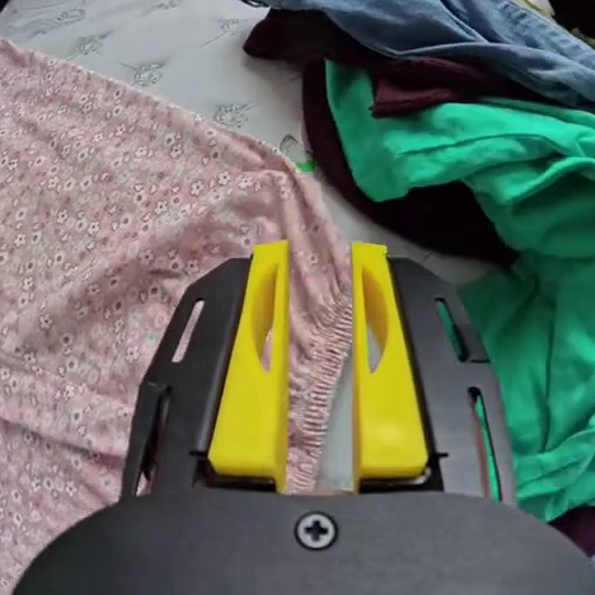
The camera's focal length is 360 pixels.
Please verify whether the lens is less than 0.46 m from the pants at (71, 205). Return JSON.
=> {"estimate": true}
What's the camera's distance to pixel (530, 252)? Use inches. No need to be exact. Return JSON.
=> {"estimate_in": 11}
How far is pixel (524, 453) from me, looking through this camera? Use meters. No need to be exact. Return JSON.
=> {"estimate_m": 0.23}
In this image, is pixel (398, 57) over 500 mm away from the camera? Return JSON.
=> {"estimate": false}
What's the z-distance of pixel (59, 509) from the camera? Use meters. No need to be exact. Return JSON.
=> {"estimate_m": 0.27}
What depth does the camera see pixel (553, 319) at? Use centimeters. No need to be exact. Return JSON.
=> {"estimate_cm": 24}
